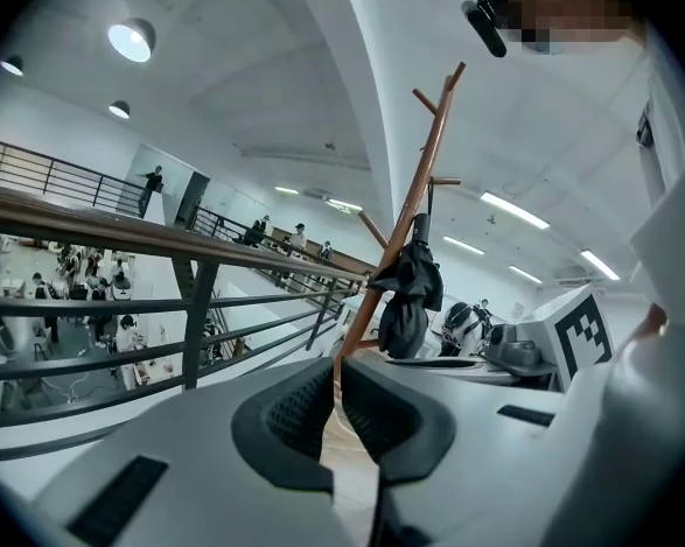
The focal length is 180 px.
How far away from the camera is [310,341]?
1.807 meters

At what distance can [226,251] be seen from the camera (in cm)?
57.9

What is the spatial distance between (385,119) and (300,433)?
189.1cm

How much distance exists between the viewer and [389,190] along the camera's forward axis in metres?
2.403

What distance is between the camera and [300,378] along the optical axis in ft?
0.258

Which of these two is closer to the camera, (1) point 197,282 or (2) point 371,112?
(1) point 197,282

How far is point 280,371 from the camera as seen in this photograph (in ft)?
0.270

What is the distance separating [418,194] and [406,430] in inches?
15.44

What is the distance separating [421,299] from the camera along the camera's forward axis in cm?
29.5

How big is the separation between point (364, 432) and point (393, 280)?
252 millimetres

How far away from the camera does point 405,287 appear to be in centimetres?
28.9

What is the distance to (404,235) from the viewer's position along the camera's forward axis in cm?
34.5

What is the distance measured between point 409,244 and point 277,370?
0.322 m

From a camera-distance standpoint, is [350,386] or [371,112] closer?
[350,386]

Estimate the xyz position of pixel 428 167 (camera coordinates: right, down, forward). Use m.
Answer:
(0.193, -0.236, 0.336)

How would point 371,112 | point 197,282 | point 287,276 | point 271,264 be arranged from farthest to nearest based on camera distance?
point 287,276, point 371,112, point 271,264, point 197,282

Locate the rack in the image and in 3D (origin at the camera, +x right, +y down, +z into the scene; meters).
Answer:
[413,197], at (0.151, -0.161, 0.343)

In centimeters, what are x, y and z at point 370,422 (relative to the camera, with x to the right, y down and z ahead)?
(1.5, 7.7, 7.5)

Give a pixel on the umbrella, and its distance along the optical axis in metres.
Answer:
[405, 302], 0.292 metres
